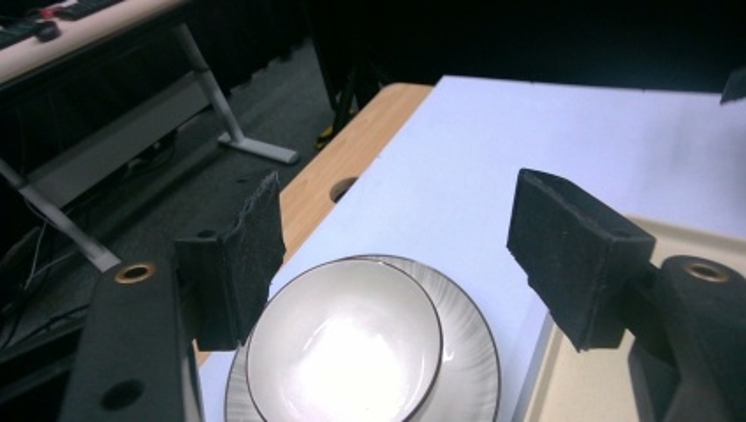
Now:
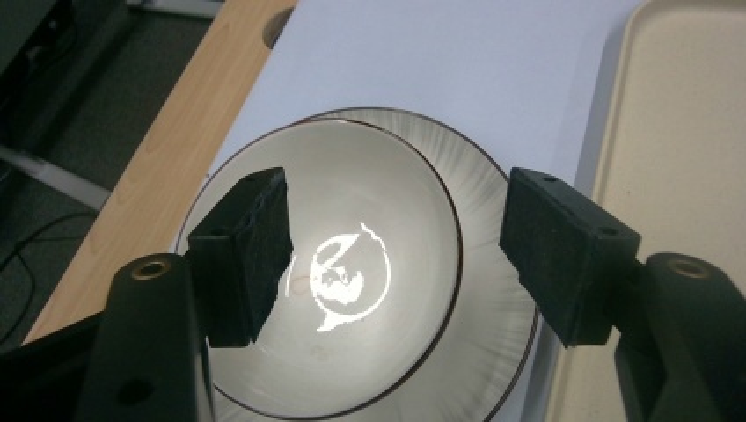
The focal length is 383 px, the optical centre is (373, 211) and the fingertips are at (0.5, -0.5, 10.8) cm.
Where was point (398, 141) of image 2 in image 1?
[411, 281]
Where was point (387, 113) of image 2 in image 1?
[410, 263]
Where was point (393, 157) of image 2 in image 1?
[406, 292]
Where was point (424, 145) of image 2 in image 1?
[432, 290]
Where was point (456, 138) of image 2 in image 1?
[454, 288]
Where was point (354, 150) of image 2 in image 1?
[382, 283]
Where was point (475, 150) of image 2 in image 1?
[466, 298]
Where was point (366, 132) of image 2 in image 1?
[390, 271]
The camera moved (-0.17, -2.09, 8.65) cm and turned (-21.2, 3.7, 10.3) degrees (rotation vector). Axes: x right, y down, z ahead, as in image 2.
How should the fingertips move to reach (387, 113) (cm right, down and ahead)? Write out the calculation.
Match in image 1: (410, 263)
Lens distortion: small
Without the rotation = (410, 263) rotated by (21.2, -3.7, -10.3) degrees = (381, 115)
Shift in x = 381 - 387 = -6 px, too small to triangulate
Depth by eye ≈ 21.1 cm
Right of the camera = (x - centre x) · depth / focal length = (387 - 373) · 21.1 / 383 = 0.8 cm
Down from the camera = (y - centre y) · depth / focal length = (113 - 211) · 21.1 / 383 = -5.4 cm
Offset = (right, down, depth) - fingertips = (0.8, -5.4, 21.1) - (0.5, -0.5, 10.8) = (0.3, -4.9, 10.3) cm
Between the fingers? no
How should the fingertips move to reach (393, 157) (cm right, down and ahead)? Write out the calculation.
Match in image 1: (406, 292)
Lens distortion: small
Without the rotation = (406, 292) rotated by (21.2, -3.7, -10.3) degrees = (382, 144)
Shift in y = 144 - 157 = -13 px
Pixels from centre = 144 - 211 = -67 px
Depth = (focal length · move down - pixels from centre · move ahead) / shift = (383 · (-2.09) - (-67) · 8.65) / (-13) = (-800.47 - (-579.55)) / (-13) = -220.92 / (-13) = 17.0 cm
Right of the camera = (x - centre x) · depth / focal length = (393 - 373) · 17.0 / 383 = 0.9 cm
Down from the camera = (y - centre y) · depth / focal length = (157 - 211) · 17.0 / 383 = -2.4 cm
Offset = (right, down, depth) - fingertips = (0.9, -2.4, 17.0) - (0.5, -0.5, 10.8) = (0.4, -1.9, 6.2) cm
Between the fingers? no
